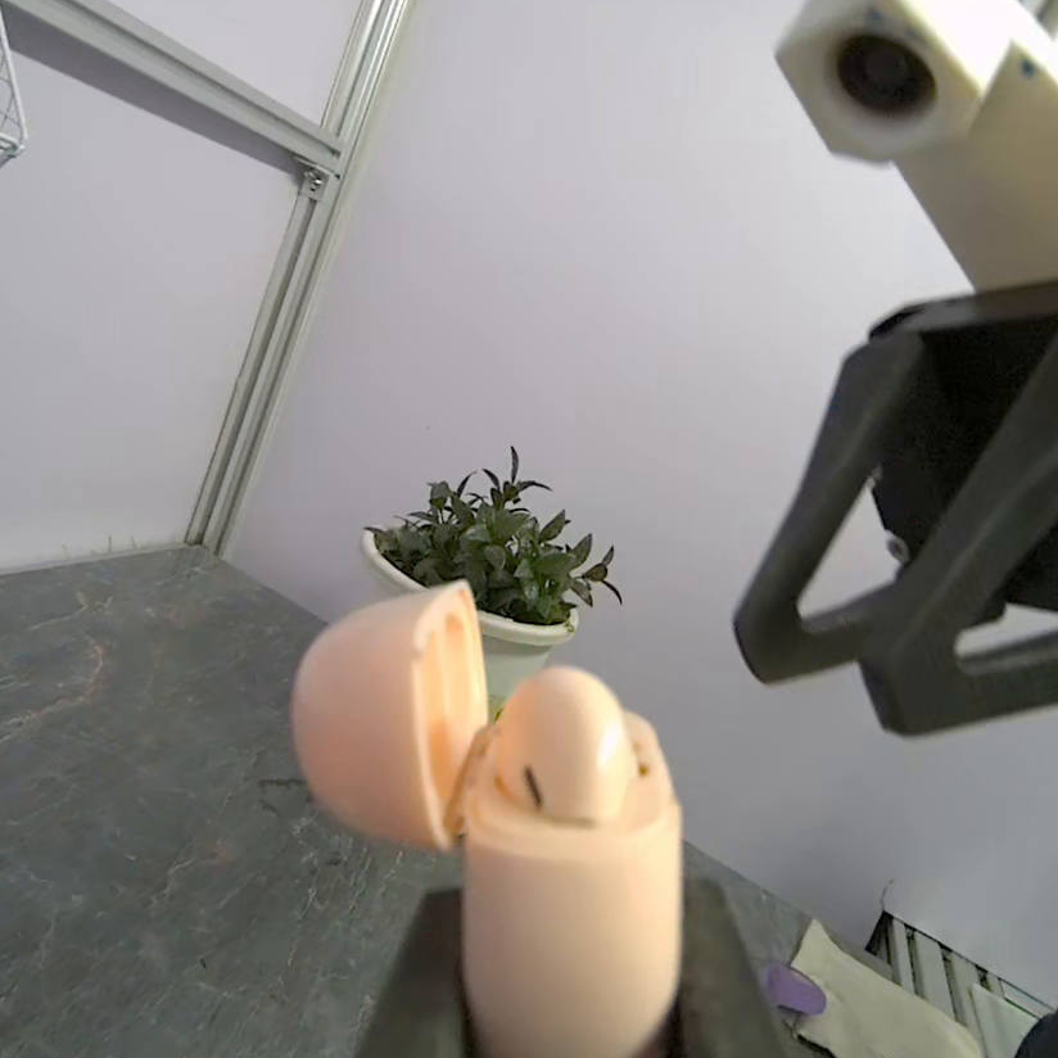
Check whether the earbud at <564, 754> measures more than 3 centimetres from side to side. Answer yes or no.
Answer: No.
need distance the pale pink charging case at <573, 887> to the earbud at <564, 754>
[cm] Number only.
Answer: 1.0
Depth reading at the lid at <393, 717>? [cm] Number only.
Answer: 8.1
